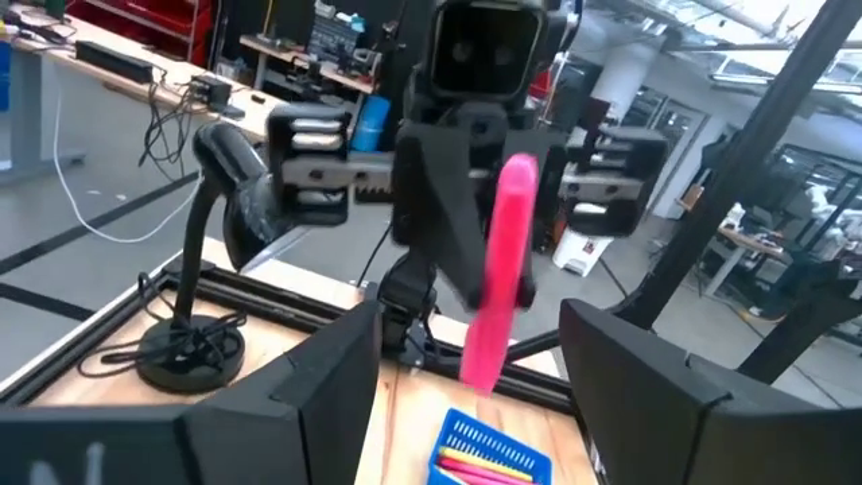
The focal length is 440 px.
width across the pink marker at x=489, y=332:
1 cm
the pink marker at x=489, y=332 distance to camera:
14 cm
